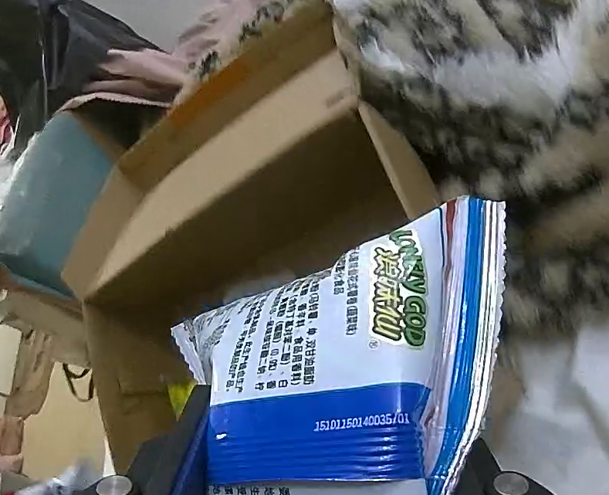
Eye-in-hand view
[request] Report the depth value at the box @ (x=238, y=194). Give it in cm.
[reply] 30.1 cm
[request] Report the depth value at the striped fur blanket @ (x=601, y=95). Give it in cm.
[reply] 21.6 cm
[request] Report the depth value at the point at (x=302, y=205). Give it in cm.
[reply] 33.5 cm
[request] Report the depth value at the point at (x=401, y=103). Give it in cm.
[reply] 32.1 cm
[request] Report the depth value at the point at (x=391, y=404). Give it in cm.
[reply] 8.3 cm
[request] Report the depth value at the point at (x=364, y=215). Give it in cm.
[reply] 35.4 cm
